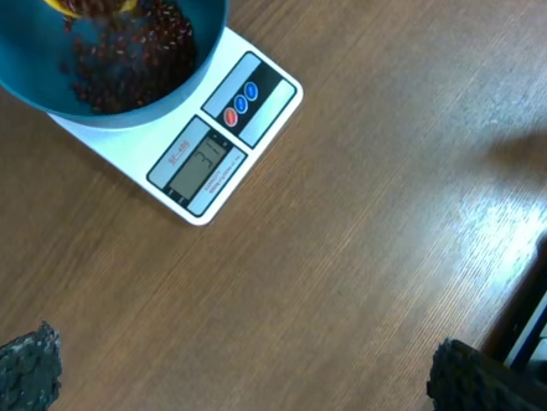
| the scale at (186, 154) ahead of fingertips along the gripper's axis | 247mm |
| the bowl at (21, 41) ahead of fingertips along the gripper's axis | 247mm |
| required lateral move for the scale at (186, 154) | left |
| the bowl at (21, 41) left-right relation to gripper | left |
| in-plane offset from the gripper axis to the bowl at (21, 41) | left 169mm and up 58mm |
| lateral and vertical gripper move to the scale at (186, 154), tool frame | left 54mm and down 28mm |
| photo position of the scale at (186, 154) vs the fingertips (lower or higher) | higher |
